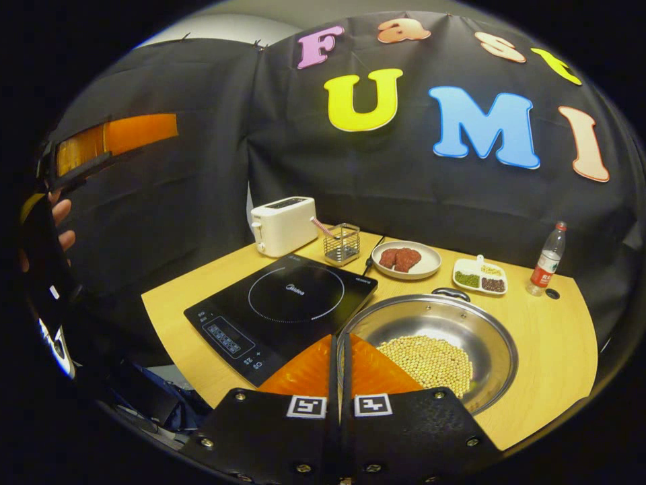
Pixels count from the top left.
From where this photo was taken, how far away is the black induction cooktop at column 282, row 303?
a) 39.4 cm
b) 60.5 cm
a)

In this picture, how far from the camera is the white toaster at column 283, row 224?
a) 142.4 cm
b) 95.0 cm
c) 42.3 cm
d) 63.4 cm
d)

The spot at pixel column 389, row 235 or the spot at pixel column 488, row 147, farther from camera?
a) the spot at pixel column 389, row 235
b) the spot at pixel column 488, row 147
a)

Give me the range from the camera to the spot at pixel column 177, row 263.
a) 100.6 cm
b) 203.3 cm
a)

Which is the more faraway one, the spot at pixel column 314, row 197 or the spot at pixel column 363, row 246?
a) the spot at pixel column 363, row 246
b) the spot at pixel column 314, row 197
b)

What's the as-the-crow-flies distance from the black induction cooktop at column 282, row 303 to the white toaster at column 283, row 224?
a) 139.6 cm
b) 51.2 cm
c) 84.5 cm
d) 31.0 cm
d)

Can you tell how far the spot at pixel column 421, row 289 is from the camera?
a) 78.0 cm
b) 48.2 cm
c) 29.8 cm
b)

